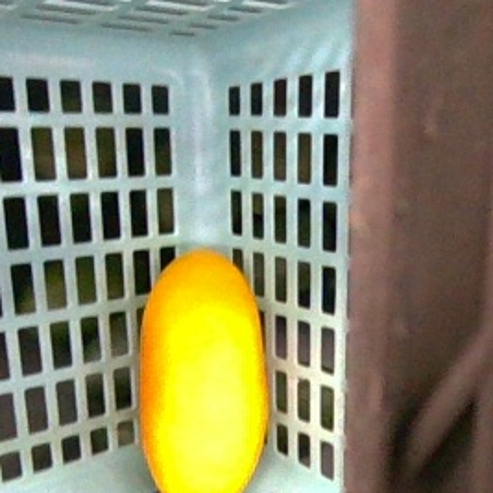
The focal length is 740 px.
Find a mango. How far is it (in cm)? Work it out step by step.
Pixel: (202, 383)
Endpoints: (138, 388), (267, 379)
Apparent span = √((267 − 138)² + (388 − 379)²) = 129 px
Physical span ≈ 5.2 cm
Distance from the camera = focal length × physical span ÷ apparent span = 740 × 5.2 ÷ 129 = 29.8 cm
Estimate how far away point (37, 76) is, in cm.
27.5
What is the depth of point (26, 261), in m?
0.288
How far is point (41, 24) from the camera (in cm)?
26.4
